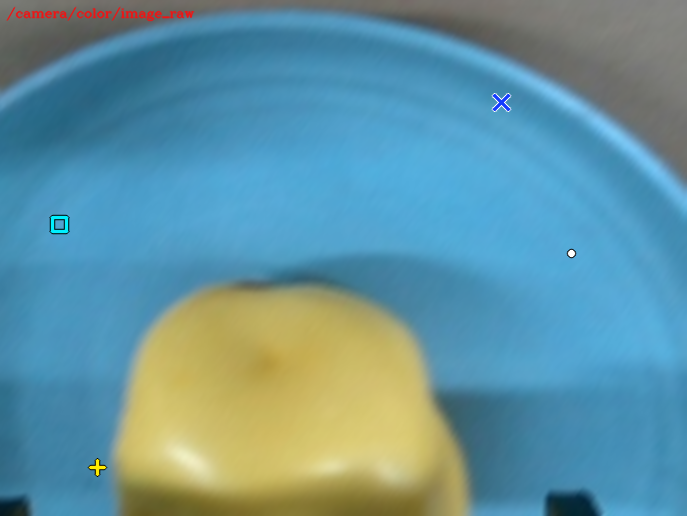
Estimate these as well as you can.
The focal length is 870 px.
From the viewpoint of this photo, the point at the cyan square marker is 189mm away.
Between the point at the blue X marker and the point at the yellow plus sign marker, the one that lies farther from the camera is the point at the yellow plus sign marker.
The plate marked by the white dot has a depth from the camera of 177mm.
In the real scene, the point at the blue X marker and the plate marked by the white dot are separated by 35mm, point to point.
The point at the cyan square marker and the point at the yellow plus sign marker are 60mm apart.
